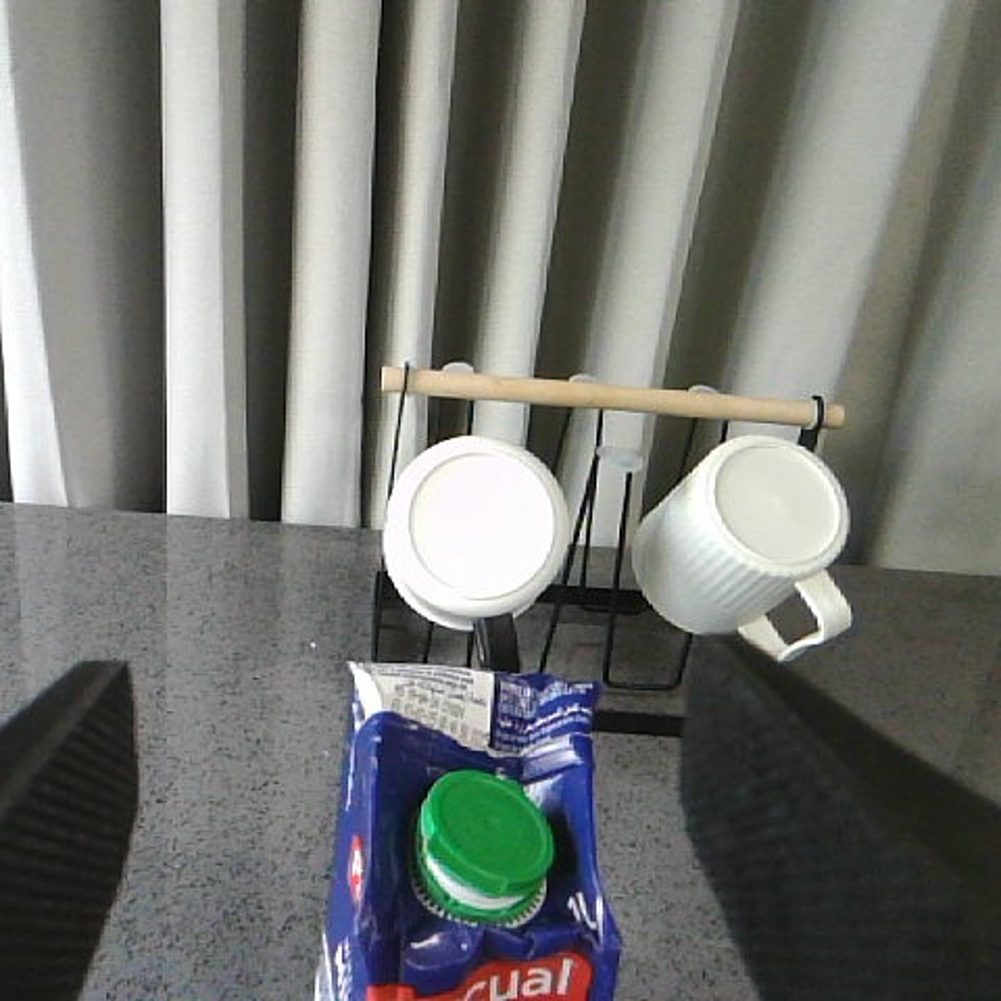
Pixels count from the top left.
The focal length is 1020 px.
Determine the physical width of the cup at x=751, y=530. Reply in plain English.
The span of the cup at x=751, y=530 from edge to edge is 10.1 centimeters.
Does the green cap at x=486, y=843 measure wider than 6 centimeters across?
no
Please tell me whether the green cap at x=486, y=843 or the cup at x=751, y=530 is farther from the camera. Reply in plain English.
Depth comparison of the green cap at x=486, y=843 and the cup at x=751, y=530: the farther is the cup.
